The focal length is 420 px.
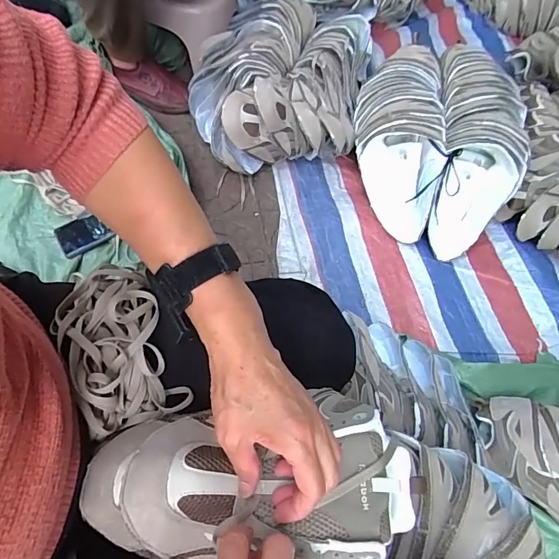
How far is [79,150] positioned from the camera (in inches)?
11.50

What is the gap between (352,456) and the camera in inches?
13.74

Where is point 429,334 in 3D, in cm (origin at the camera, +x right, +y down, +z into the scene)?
(29.1, 10.7, 82.2)

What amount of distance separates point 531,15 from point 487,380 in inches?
41.20

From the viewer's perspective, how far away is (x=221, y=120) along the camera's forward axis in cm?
86.9

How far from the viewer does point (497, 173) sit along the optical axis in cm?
86.4

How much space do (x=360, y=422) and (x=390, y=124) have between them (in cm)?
65.9

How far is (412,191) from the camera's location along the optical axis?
874 mm

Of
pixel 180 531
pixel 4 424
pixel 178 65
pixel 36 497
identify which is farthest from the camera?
pixel 178 65

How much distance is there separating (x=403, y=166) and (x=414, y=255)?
7.30 inches

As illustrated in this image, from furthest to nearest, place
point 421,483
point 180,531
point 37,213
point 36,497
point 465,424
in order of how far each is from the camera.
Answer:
point 37,213 → point 465,424 → point 421,483 → point 180,531 → point 36,497

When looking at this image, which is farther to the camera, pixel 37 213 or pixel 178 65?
pixel 178 65

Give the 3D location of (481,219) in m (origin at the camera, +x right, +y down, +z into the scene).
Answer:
(0.420, -0.125, 0.879)

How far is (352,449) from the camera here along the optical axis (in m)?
0.351

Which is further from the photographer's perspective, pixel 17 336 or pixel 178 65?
pixel 178 65

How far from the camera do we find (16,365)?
0.270 m

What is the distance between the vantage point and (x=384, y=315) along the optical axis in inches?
32.96

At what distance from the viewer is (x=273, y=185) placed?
0.982m

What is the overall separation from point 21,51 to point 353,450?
0.357 metres

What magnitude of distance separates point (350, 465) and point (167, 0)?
98.1 centimetres

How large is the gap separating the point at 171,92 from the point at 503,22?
0.963 metres

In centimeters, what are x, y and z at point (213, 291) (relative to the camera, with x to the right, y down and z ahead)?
(-4.7, 0.9, 30.0)

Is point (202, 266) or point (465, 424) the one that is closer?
point (202, 266)
